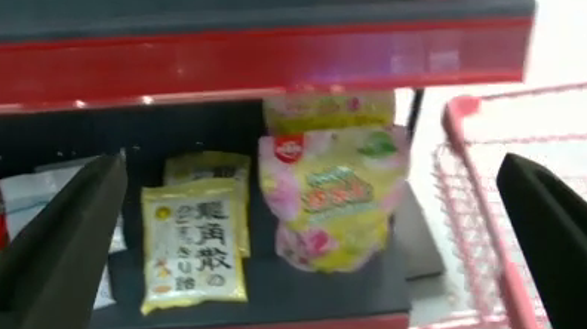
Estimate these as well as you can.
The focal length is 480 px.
The yellow packet at column 193, row 273 width in millimeters? Just the number.
128
Where along the depth axis is the yellow packet at column 193, row 273, counting from the camera in millimeters? Just the number.
657
